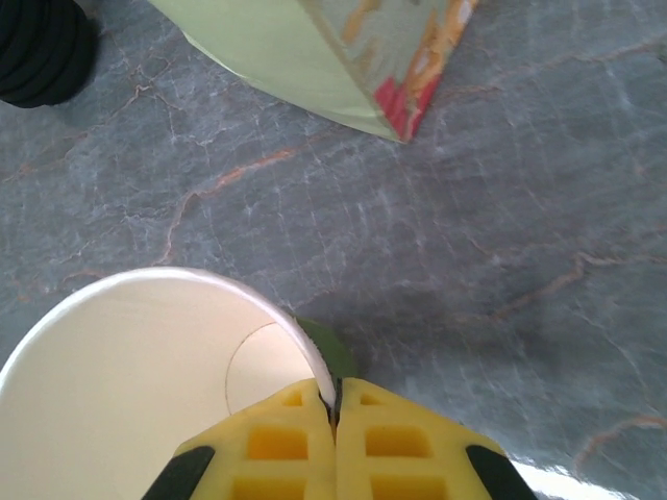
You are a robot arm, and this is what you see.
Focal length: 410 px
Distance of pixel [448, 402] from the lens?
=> 0.185m
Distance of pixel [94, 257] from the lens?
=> 0.279m
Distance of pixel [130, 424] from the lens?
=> 0.122m
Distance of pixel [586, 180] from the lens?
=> 0.175m
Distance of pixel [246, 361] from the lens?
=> 0.149m
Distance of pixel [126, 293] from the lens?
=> 0.100m
